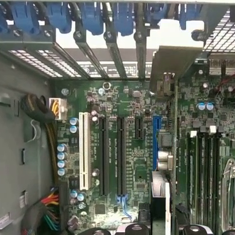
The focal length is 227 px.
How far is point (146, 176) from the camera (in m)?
0.265
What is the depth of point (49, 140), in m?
0.252
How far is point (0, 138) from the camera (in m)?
0.171
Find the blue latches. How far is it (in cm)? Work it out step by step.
Location: (91, 14)
Edges: (82, 20), (102, 17)
Size in pixels = sqrt((102 - 82)^2 + (20 - 17)^2) = 20 px
Real size ≈ 1.2 cm
Depth = focal length * real size / size in pixels = 227 * 1.2 / 20 = 13.6 cm
